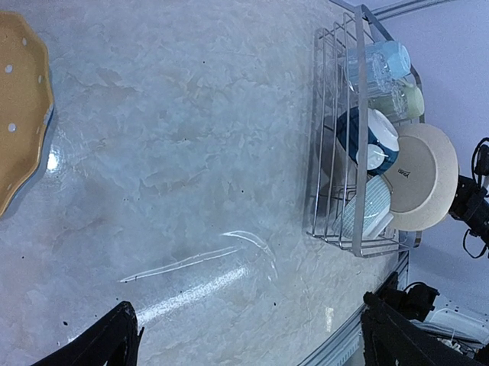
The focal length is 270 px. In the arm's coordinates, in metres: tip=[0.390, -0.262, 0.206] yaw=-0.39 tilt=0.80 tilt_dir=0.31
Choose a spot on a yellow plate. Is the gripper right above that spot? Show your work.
Yellow plate: pixel (26, 94)
Where the gripper would land: (126, 240)
Offset right in the picture ~ -0.102 m
Offset up in the picture ~ 0.129 m
Picture right, in the arm's axes = (cos(yaw), sin(yaw)) = (cos(-0.39), sin(-0.39)) = (0.925, -0.380)
Picture up, in the arm's axes = (-sin(yaw), cos(yaw)) = (0.380, 0.925)
Move = offset right * picture right + offset up * picture up = -0.102 * (0.925, -0.380) + 0.129 * (0.380, 0.925) = (-0.045, 0.158) m
Goal = tip + move = (0.390, -0.262) + (-0.045, 0.158) = (0.345, -0.104) m
Length of the move = sqrt((-0.045)**2 + 0.158**2) = 0.164 m
Lined up (within 0.02 m)? 0.164 >= 0.02, so no
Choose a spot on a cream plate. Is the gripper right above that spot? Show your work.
Cream plate: pixel (422, 177)
Where the gripper would land: (126, 240)
Offset right in the picture ~ 0.401 m
Offset up in the picture ~ 0.062 m
Picture right, in the arm's axes = (cos(yaw), sin(yaw)) = (cos(-0.39), sin(-0.39)) = (0.925, -0.380)
Picture up, in the arm's axes = (-sin(yaw), cos(yaw)) = (0.380, 0.925)
Move = offset right * picture right + offset up * picture up = 0.401 * (0.925, -0.380) + 0.062 * (0.380, 0.925) = (0.394, -0.095) m
Goal = tip + move = (0.390, -0.262) + (0.394, -0.095) = (0.784, -0.357) m
Length of the move = sqrt(0.394**2 + (-0.095)**2) = 0.405 m
Lined up (within 0.02 m)? 0.405 >= 0.02, so no
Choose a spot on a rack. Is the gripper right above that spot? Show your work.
Rack: pixel (337, 179)
Where the gripper would land: (126, 240)
Offset right in the picture ~ 0.354 m
Offset up in the picture ~ 0.064 m
Picture right, in the arm's axes = (cos(yaw), sin(yaw)) = (cos(-0.39), sin(-0.39)) = (0.925, -0.380)
Picture up, in the arm's axes = (-sin(yaw), cos(yaw)) = (0.380, 0.925)
Move = offset right * picture right + offset up * picture up = 0.354 * (0.925, -0.380) + 0.064 * (0.380, 0.925) = (0.352, -0.075) m
Goal = tip + move = (0.390, -0.262) + (0.352, -0.075) = (0.742, -0.337) m
Length of the move = sqrt(0.352**2 + (-0.075)**2) = 0.360 m
Lined up (within 0.02 m)? 0.360 >= 0.02, so no
